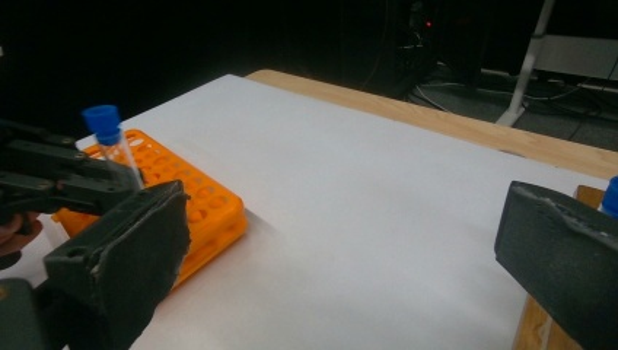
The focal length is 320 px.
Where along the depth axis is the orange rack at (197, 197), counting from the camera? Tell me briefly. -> Looks like 0.301 m.
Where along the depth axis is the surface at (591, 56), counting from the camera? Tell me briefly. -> Looks like 1.285 m.
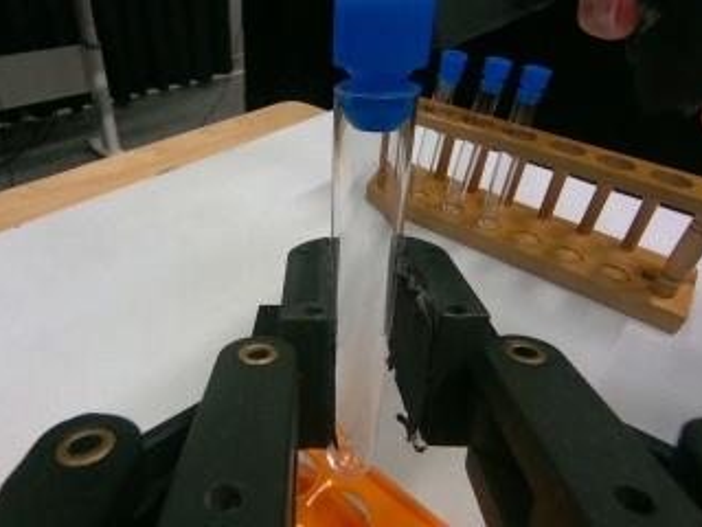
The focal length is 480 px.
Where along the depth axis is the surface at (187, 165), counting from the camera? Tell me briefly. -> Looks like 0.424 m.
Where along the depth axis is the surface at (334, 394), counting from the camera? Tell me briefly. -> Looks like 0.084 m.
